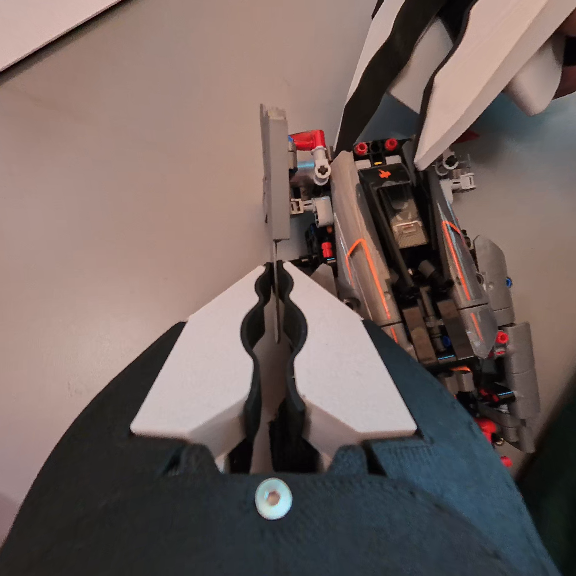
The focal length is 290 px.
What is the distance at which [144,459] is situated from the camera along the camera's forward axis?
5.6cm

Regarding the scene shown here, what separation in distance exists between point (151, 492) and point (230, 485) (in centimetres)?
1.3

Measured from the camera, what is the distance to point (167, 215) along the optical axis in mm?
181

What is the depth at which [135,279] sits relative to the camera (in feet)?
0.578

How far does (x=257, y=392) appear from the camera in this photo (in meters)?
0.072

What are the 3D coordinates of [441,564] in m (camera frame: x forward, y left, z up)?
(0.042, -0.022, -0.040)

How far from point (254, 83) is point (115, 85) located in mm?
87

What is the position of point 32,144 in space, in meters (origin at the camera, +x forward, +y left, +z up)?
(0.174, 0.156, 0.087)

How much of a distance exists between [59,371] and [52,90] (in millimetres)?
172

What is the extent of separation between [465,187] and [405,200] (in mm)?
54

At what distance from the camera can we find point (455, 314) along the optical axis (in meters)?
0.133

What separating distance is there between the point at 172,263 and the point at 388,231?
12.6 centimetres

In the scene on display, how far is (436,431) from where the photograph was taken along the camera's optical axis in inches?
2.52

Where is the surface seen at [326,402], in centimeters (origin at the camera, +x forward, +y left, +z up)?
(6.9, -0.9, -2.7)

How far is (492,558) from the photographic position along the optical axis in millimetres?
43

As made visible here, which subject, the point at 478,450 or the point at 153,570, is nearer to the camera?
the point at 153,570

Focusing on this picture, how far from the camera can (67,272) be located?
17.2 cm

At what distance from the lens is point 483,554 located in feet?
0.143

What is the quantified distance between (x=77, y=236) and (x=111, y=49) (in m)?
0.120
